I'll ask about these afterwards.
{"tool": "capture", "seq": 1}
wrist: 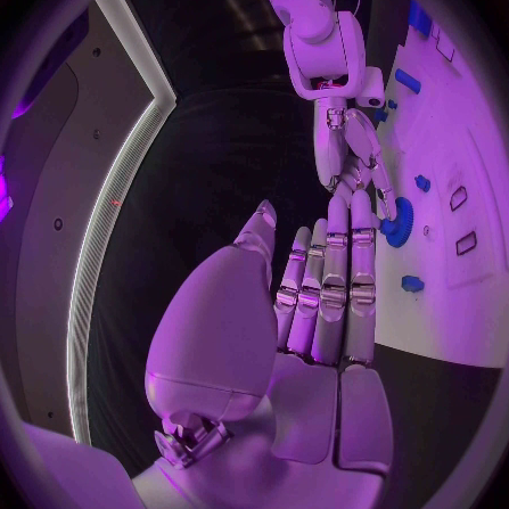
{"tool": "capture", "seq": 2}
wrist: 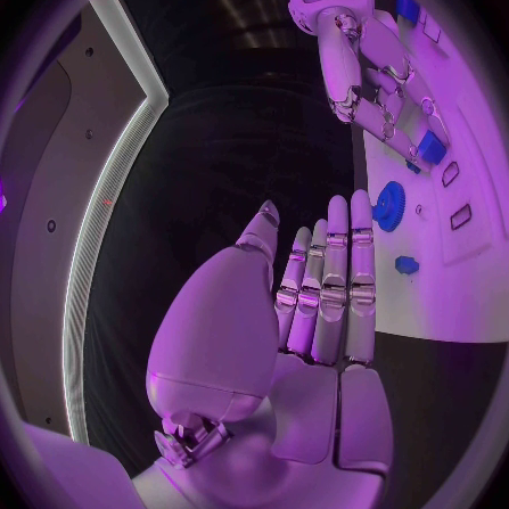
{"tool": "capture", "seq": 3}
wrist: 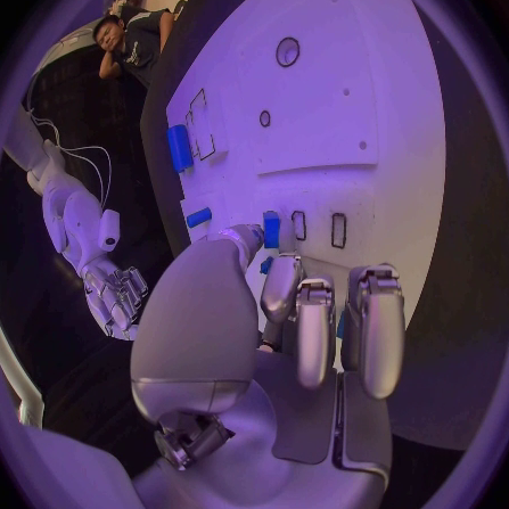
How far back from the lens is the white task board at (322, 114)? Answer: Approximately 88 millimeters
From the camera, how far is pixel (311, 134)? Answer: Approximately 99 millimeters
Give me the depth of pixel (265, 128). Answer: Approximately 120 millimeters
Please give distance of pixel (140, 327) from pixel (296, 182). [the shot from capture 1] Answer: Approximately 1115 millimeters
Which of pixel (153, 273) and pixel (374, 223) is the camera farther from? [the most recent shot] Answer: Pixel (153, 273)
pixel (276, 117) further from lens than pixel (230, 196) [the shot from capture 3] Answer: No
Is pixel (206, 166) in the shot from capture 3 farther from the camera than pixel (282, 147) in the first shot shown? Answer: No
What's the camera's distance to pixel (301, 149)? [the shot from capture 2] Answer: Approximately 742 millimeters
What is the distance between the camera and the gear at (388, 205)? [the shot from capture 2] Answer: Approximately 189 millimeters
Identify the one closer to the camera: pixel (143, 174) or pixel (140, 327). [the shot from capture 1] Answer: Pixel (140, 327)
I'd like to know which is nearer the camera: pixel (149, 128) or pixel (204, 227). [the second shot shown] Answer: Pixel (204, 227)
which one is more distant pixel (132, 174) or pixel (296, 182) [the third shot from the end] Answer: Pixel (132, 174)
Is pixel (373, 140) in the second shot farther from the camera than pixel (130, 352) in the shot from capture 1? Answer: No
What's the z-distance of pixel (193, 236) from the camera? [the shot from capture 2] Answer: Approximately 769 millimeters
